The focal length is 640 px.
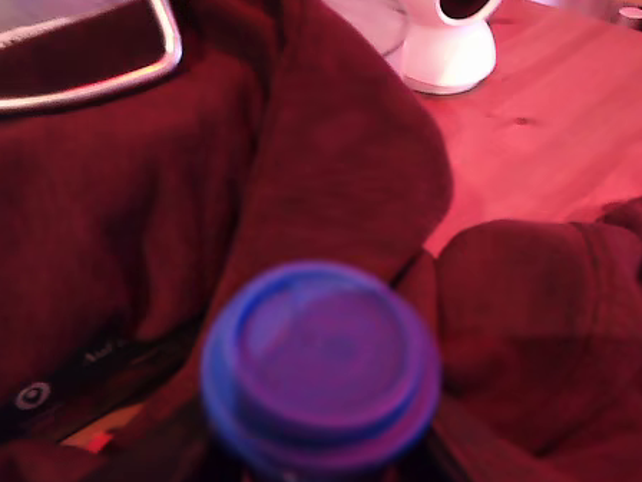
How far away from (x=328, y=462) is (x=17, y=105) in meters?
0.18

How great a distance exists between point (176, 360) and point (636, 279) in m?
0.20

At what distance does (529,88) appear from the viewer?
49.4 centimetres

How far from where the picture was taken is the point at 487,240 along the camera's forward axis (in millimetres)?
289

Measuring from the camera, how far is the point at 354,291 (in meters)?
0.10

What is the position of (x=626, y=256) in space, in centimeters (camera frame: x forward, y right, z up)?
(28.2, 12.9, -0.6)

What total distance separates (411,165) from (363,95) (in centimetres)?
3.5

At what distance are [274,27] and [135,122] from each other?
0.07m

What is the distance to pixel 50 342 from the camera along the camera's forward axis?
199 millimetres

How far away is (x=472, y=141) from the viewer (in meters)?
0.44

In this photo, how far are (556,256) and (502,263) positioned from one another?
22mm

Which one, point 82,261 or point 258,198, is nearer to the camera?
point 82,261

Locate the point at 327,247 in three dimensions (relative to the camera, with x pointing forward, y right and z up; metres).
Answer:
(0.248, 0.002, -0.002)

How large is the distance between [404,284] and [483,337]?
1.59 inches

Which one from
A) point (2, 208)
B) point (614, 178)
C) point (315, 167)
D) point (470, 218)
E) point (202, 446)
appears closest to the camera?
point (202, 446)

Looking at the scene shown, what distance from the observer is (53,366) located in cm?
20.5

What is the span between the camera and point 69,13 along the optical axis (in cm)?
29.1

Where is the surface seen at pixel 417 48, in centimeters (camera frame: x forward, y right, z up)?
(47.0, 6.9, 13.9)

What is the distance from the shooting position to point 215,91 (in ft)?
0.76

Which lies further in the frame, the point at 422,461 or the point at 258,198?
the point at 258,198

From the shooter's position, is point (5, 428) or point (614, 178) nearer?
point (5, 428)

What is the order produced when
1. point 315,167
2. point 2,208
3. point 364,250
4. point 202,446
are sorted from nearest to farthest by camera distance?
point 202,446 < point 2,208 < point 315,167 < point 364,250

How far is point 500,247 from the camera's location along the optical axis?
28.7 cm
